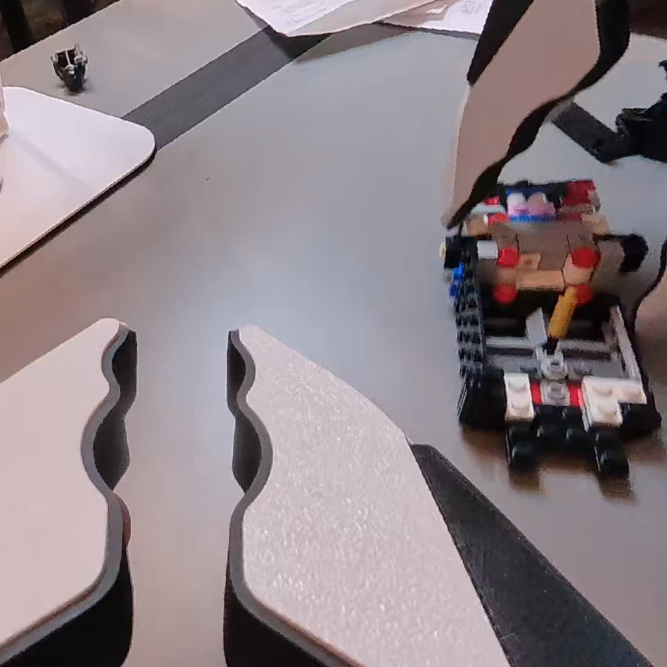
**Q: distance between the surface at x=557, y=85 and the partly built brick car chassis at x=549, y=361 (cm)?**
8.5 cm

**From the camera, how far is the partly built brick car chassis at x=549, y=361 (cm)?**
23.1 cm

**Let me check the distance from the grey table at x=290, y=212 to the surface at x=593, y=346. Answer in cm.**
14.1 cm

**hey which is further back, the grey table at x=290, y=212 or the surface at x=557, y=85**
The grey table at x=290, y=212

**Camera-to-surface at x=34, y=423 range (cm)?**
8.8 cm

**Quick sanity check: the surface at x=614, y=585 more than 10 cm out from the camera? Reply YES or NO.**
YES

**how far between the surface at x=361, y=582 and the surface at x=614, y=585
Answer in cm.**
14.3 cm

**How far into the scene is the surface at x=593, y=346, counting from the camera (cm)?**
23.9 cm

